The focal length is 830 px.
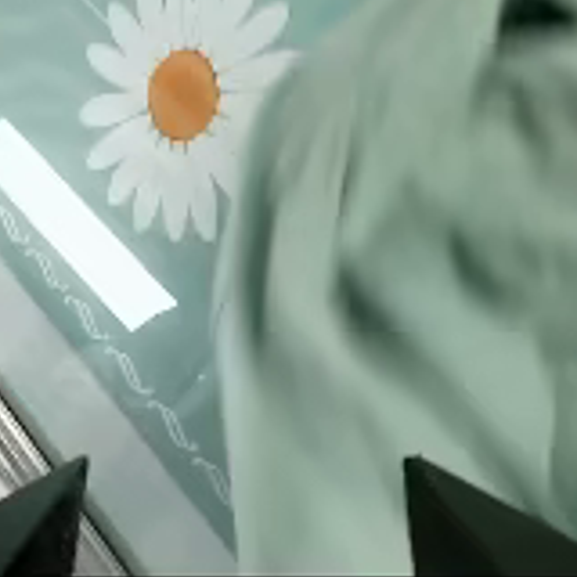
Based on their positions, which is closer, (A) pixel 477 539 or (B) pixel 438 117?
(A) pixel 477 539

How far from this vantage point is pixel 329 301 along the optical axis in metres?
0.33

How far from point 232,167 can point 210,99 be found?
0.102ft

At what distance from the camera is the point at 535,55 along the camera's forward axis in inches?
11.07

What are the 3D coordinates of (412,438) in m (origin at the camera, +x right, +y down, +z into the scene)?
(0.048, 0.057, 0.318)

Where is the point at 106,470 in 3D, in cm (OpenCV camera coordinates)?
(-9.1, 9.1, 40.6)

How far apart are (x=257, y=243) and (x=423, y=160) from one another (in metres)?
0.08

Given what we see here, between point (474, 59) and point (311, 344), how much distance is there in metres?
0.12

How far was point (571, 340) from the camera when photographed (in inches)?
11.19

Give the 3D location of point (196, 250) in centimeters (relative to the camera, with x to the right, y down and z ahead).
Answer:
(-4.1, -1.7, 36.3)

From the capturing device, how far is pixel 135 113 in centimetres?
37.7

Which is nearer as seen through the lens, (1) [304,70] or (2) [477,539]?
(2) [477,539]

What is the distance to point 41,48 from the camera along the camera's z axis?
0.41m

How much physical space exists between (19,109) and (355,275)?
0.676ft

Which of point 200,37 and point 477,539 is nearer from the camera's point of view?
point 477,539

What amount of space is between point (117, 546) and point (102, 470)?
3.9 cm

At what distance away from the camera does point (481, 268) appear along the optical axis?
0.30 m

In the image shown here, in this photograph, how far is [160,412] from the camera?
38.3 centimetres

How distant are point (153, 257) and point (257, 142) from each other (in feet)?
0.25

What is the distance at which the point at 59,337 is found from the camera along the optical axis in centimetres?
41.5

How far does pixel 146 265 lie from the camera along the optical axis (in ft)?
1.25
